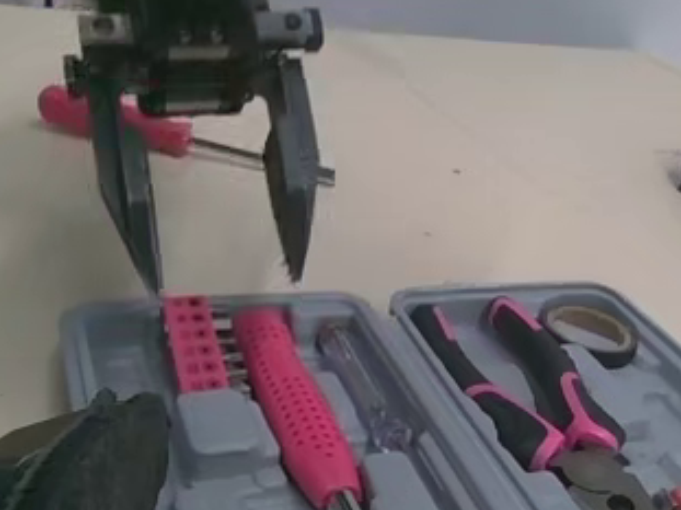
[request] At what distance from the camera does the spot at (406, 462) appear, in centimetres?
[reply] The camera is 28 centimetres from the spot at (406, 462).
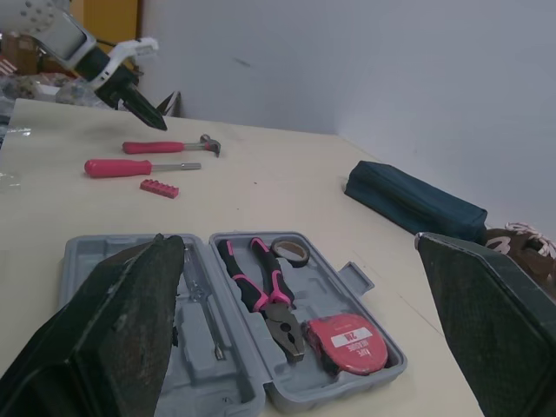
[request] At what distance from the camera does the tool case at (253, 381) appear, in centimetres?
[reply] The camera is 23 centimetres from the tool case at (253, 381).
